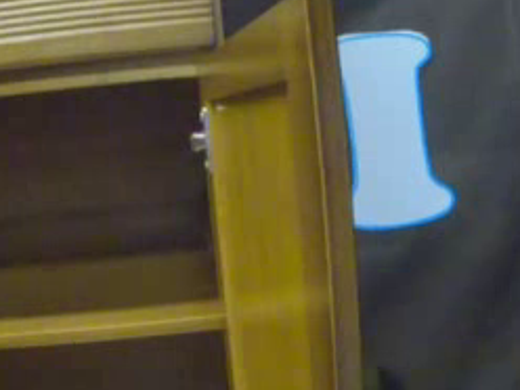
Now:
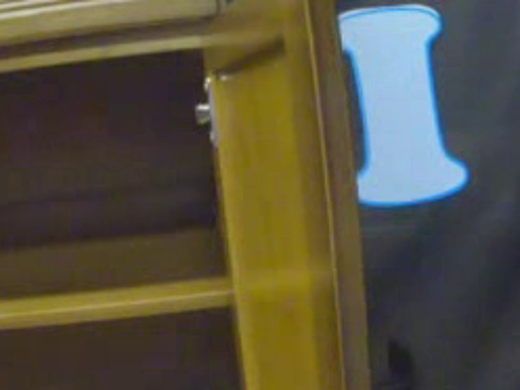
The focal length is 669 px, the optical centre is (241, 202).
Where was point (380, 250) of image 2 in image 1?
[370, 274]
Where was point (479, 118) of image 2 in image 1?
[466, 143]
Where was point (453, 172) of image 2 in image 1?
[440, 196]
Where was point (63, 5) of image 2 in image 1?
[63, 31]
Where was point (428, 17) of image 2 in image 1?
[418, 43]
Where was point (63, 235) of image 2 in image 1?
[55, 254]
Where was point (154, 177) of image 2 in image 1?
[145, 199]
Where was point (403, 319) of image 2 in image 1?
[390, 341]
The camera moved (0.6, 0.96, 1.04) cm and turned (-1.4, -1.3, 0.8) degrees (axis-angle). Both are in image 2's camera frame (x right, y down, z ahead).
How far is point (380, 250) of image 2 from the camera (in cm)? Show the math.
In image 1: (370, 274)
Lens distortion: too large to triangulate
Depth by eye ≈ 90.0 cm
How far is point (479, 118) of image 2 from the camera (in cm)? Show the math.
In image 1: (466, 143)
Lens distortion: too large to triangulate
Depth by eye ≈ 89.5 cm
